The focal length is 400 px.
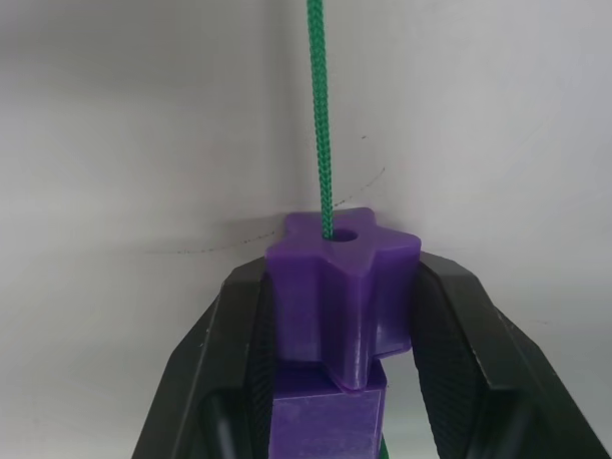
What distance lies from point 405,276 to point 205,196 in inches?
1.96

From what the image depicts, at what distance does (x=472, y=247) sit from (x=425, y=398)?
0.138 ft

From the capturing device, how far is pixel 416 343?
0.086m

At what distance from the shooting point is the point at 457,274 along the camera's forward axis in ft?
0.249

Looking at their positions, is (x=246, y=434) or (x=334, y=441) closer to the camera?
(x=246, y=434)

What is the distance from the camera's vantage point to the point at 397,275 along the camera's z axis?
8.3 cm

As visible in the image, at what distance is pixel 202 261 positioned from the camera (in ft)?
0.337

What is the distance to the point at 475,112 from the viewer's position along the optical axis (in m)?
0.088

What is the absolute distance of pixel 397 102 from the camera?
0.282 ft

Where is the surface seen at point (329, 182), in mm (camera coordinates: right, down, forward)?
(5, -10, 86)

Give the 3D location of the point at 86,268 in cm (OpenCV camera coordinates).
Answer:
(-5.7, 1.0, 10.1)

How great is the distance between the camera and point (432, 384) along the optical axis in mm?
77

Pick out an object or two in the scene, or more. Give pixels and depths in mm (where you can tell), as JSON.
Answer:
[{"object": "lace", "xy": [318, 110]}, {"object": "purple block", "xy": [340, 282], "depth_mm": 77}]

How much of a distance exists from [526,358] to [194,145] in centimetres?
7.7

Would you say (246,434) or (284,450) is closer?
(246,434)

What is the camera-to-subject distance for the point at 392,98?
8.5 centimetres
